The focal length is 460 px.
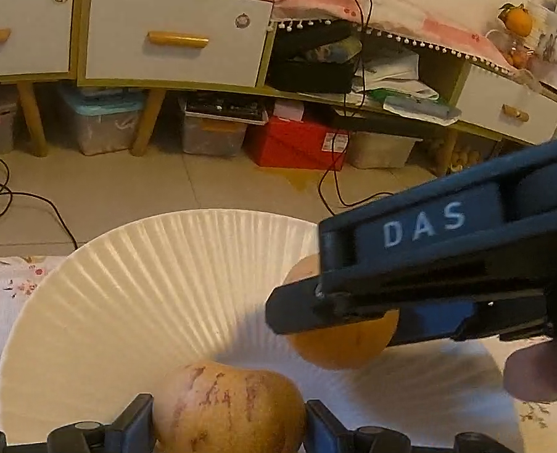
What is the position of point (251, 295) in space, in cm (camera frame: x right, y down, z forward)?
(-1.3, 3.3, 22.2)

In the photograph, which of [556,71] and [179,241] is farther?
[556,71]

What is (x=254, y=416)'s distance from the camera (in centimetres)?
11.7

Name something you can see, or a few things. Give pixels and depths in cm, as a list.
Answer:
- paper plate (120, 311): 18.1 cm

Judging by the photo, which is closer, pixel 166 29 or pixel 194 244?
pixel 194 244

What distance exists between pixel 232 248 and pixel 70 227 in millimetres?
621

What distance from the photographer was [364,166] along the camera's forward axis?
1.22m

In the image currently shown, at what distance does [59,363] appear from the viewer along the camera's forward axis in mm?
146

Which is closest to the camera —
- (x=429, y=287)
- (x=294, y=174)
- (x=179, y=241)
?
(x=429, y=287)

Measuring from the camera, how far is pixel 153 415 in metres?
0.12

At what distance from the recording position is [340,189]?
1.09 meters

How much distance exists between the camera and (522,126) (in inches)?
49.07

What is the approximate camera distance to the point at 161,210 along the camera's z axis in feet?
2.81

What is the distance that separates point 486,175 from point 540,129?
146.9 cm

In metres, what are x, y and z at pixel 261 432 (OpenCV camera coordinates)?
(-0.004, 0.056, 0.116)

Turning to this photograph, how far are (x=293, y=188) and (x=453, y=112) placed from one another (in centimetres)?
46.8

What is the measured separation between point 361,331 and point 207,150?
94.2 centimetres

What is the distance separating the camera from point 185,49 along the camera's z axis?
86.9 centimetres
